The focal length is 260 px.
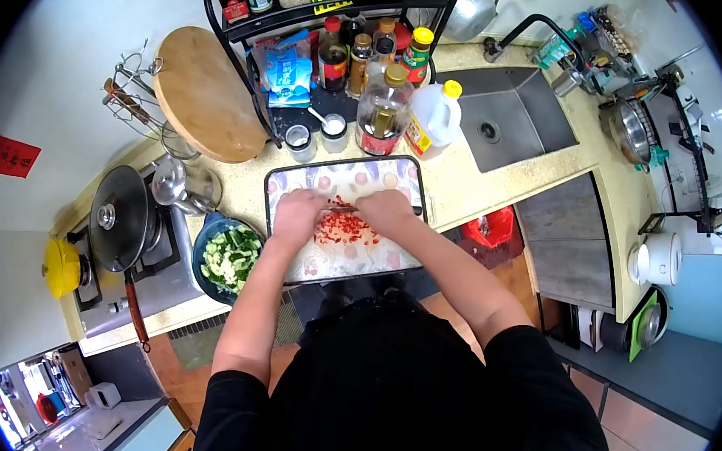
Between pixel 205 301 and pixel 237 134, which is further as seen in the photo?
pixel 205 301

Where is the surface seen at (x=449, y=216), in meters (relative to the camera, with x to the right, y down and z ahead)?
(0.231, -0.026, 0.659)

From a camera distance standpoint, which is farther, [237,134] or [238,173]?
[238,173]

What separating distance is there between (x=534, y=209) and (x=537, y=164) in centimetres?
86.6

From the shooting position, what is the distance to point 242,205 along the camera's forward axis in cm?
63.7

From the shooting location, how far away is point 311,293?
143.5cm

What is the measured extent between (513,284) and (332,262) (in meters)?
1.562

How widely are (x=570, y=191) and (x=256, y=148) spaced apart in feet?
4.615

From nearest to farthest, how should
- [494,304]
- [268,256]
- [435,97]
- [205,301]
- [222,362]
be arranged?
[222,362] < [494,304] < [268,256] < [435,97] < [205,301]

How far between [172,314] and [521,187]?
113.2cm

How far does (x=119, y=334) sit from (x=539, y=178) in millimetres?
1520

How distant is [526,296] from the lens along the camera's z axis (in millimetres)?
1593

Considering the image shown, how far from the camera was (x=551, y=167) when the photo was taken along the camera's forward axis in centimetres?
70.6

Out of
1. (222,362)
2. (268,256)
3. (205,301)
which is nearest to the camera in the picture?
(222,362)

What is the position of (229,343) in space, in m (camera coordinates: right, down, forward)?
(-0.195, 0.172, 0.323)

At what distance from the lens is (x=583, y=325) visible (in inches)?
42.87

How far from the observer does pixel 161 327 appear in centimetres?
58.7

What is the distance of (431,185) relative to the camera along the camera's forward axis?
0.662 meters

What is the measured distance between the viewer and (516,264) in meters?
1.555

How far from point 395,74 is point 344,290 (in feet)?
4.004

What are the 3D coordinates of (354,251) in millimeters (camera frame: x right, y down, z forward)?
(-17, 63, 624)

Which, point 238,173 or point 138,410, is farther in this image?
point 138,410

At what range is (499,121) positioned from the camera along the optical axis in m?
1.031
